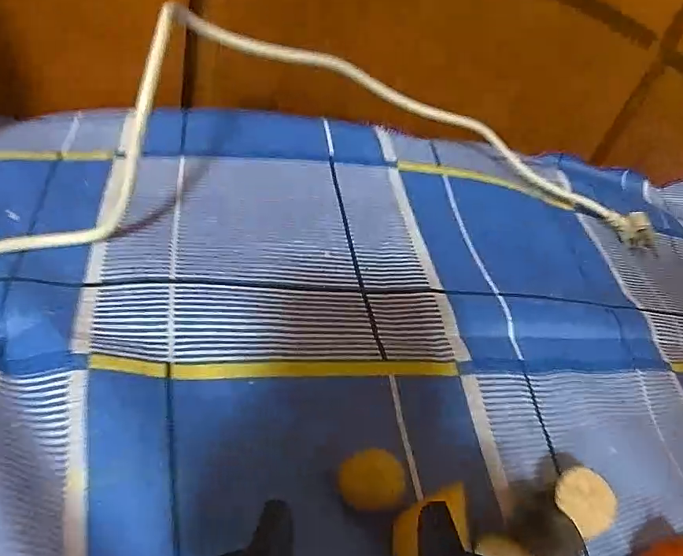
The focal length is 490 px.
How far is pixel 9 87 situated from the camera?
0.276m

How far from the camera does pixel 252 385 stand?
7.34 inches

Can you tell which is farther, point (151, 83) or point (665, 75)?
point (665, 75)

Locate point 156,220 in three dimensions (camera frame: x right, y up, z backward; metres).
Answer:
(-0.094, 0.033, -0.237)

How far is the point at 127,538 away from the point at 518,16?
1.329 feet

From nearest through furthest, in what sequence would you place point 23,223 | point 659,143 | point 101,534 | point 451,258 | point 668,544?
point 101,534 < point 668,544 < point 23,223 < point 451,258 < point 659,143

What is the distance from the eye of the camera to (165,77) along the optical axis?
0.316m

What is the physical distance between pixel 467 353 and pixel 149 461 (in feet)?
0.500

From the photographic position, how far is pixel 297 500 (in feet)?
0.521

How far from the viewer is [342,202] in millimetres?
282

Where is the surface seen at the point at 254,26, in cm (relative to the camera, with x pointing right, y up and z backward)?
(-6.0, 18.0, -30.5)

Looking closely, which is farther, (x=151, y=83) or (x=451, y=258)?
(x=451, y=258)

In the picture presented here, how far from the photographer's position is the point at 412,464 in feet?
0.596

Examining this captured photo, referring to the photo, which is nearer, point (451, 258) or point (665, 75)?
point (451, 258)

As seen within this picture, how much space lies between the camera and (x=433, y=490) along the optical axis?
0.176 m

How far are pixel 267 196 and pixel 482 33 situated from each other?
8.53 inches

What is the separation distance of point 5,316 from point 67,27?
21.5 centimetres

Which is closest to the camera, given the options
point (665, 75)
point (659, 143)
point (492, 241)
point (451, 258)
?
point (451, 258)

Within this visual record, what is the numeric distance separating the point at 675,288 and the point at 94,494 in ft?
1.400

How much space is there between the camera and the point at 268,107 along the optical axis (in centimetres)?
35.1

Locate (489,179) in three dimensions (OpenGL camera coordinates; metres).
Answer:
(0.106, 0.075, -0.340)

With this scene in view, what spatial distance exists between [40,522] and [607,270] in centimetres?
36.7

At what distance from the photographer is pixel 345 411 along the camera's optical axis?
190mm
